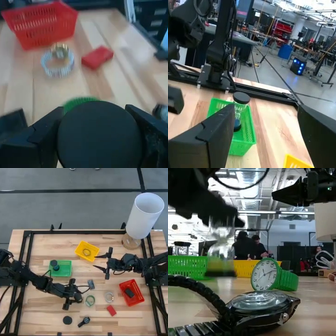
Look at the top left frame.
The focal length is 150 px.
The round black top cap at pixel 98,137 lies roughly 1.4 inches from the fingertips.
